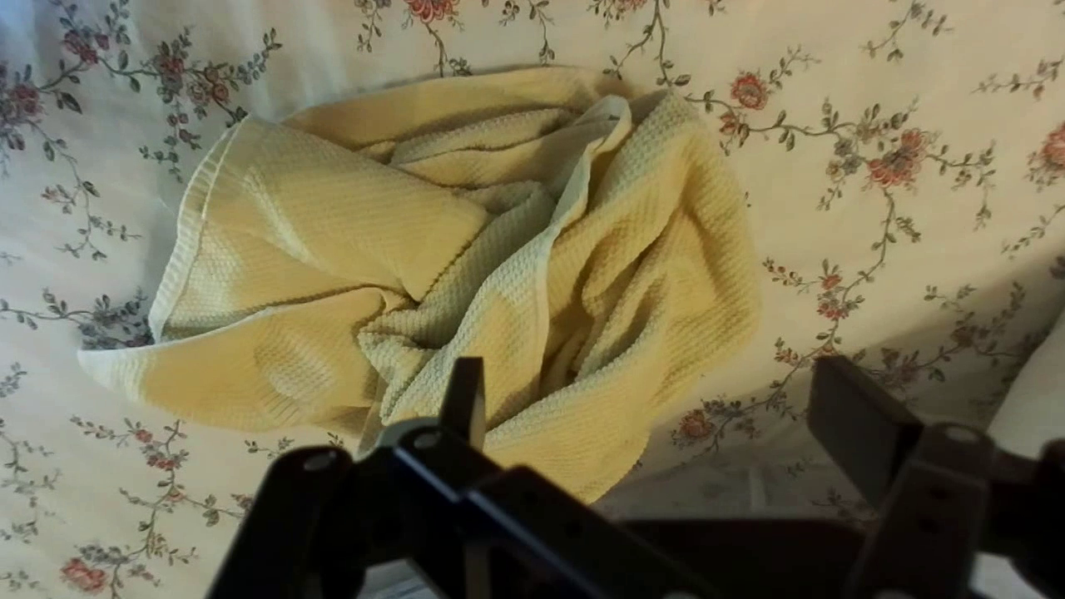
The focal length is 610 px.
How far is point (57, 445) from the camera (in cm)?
51.1
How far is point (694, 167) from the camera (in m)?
0.35
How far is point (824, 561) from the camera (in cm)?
8.7
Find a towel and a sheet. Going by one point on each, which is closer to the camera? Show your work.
Towel: pixel (489, 217), depth ~ 36.8 cm
Sheet: pixel (882, 102), depth ~ 40.7 cm
Depths: 36.8 < 40.7
Answer: towel
